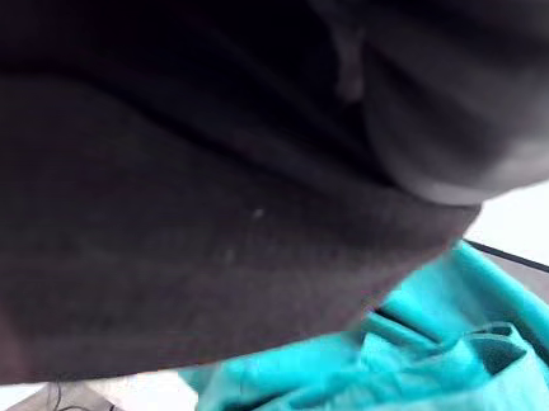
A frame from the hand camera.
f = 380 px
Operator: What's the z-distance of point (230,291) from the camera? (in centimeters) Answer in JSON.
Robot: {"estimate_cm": 6.8}
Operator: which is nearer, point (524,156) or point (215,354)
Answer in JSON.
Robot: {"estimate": "point (524,156)"}
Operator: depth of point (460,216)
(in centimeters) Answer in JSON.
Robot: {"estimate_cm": 7.7}
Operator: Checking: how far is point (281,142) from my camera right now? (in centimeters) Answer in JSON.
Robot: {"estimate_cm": 6.5}
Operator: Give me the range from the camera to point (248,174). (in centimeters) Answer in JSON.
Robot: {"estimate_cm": 6.5}
